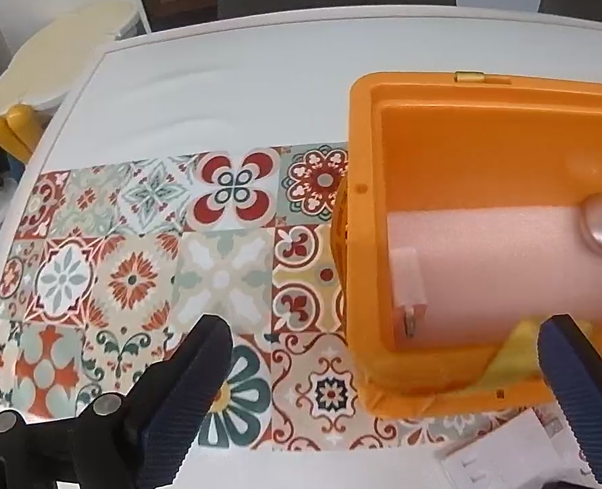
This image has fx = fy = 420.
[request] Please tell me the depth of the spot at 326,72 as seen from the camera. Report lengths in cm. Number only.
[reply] 49.0
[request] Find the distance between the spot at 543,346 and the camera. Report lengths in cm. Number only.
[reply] 10.1
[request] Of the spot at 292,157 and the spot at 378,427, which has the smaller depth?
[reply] spot at 378,427
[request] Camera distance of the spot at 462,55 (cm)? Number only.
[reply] 48.0
